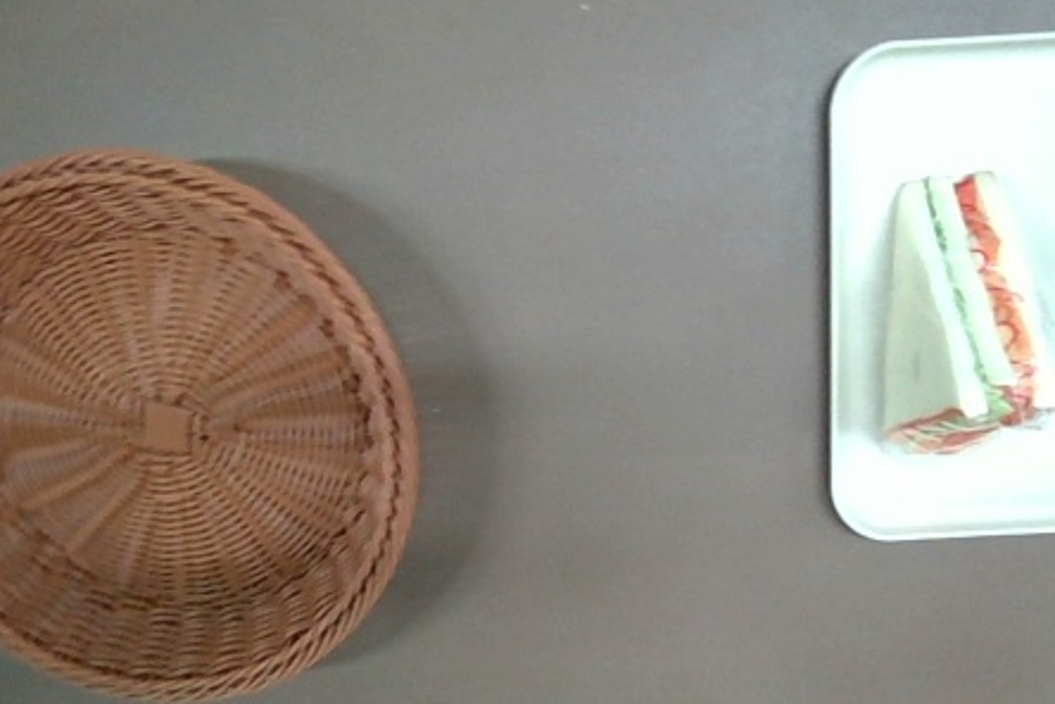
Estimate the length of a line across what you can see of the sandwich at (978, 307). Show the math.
True span ~ 7.2 cm
Opposite edges: (888, 323), (1033, 299)
Apparent span = sqrt((1033 - 888)**2 + (323 - 299)**2) = 147 px
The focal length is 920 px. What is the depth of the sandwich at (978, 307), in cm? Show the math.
Depth = focal length * true span / apparent span = 920 * 7.2 / 147 = 45.1 cm
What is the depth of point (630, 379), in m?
0.515
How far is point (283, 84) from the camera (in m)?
0.485
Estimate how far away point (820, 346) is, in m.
0.508
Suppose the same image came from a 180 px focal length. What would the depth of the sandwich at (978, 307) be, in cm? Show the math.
Depth = focal length * true span / apparent span = 180 * 7.2 / 147 = 8.8 cm
